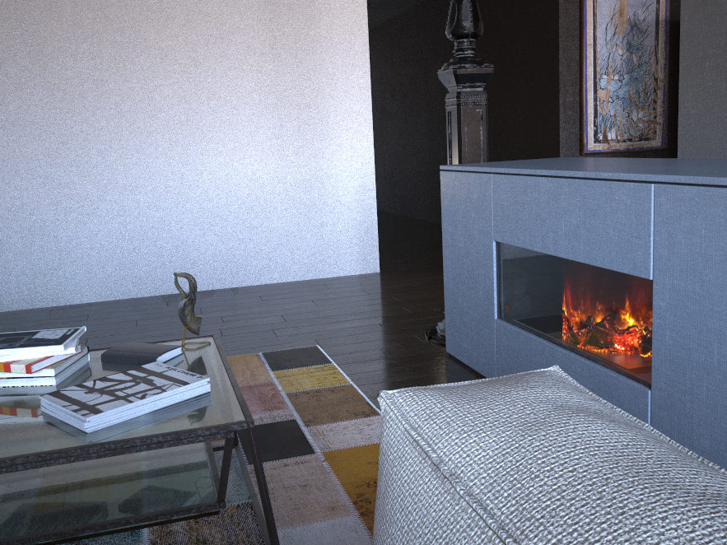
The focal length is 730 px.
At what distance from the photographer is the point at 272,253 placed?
202 inches

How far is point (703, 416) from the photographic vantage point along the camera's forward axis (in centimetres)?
176

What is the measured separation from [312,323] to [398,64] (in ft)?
18.5

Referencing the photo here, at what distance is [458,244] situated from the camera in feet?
9.93

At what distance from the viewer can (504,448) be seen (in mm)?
743

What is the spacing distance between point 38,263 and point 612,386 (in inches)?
152

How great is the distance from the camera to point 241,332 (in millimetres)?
3854

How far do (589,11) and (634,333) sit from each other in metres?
4.20

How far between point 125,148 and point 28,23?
93cm

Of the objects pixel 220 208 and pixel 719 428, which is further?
pixel 220 208

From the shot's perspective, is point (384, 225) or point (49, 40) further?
point (384, 225)

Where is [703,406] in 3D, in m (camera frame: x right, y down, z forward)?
(0.81, 0.32, 1.76)

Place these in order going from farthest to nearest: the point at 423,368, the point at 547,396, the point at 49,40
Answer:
the point at 49,40, the point at 423,368, the point at 547,396

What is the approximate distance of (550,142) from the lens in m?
5.79

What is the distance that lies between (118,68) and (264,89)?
0.95 meters

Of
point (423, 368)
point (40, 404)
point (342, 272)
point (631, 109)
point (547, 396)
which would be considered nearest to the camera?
point (547, 396)

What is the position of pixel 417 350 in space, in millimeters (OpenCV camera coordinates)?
(246, 358, 3367)

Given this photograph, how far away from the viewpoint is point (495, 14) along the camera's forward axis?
21.1 feet

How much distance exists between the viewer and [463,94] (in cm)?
330

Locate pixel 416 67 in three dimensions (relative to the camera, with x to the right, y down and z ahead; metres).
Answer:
(0.60, -2.33, 8.31)

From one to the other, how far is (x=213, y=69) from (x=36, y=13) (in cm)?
111

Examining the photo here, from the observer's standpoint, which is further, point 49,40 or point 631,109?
point 631,109

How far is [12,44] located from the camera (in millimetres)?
4452
